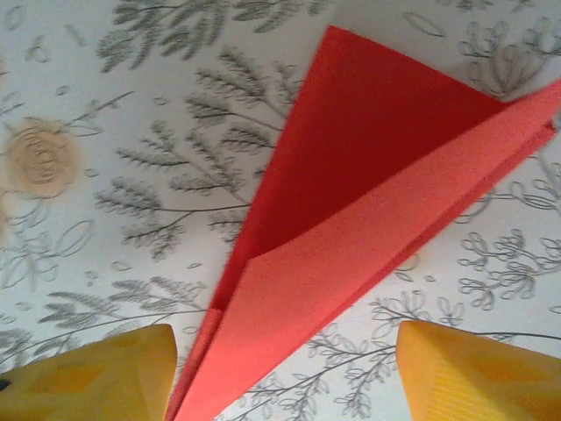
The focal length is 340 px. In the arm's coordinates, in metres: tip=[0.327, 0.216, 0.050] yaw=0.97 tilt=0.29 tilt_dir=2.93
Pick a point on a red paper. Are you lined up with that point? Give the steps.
Red paper: pixel (345, 205)
Spot straight below the gripper: (296, 290)
Gap right in the picture: about 0.018 m
Gap up in the picture: about 0.033 m
Picture right, in the arm's axes = (cos(yaw), sin(yaw)) = (cos(0.97), sin(0.97)) = (0.565, 0.825)
Picture up, in the arm's axes = (-sin(yaw), cos(yaw)) = (-0.825, 0.565)
Move = gap right * picture right + gap up * picture up = 0.018 * (0.565, 0.825) + 0.033 * (-0.825, 0.565) = (-0.017, 0.033) m
Target = tip + move = (0.327, 0.216) + (-0.017, 0.033) = (0.310, 0.249) m
Length of the move = sqrt((-0.017)^2 + 0.033^2) = 0.037 m
Lined up (within 0.02 m)? 0.037 >= 0.02, so no
